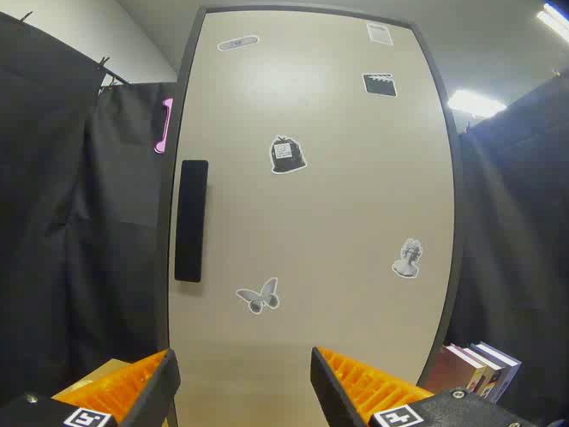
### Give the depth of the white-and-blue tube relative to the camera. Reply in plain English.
This image doesn't seem to have a white-and-blue tube in it.

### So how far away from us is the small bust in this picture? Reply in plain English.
The image puts the small bust at a depth of 11.7 inches.

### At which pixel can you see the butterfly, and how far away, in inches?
(258, 298), 11.3 inches

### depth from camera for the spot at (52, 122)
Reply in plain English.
Relative to the camera, the spot at (52, 122) sits at a depth of 29.6 inches.

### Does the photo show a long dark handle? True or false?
true

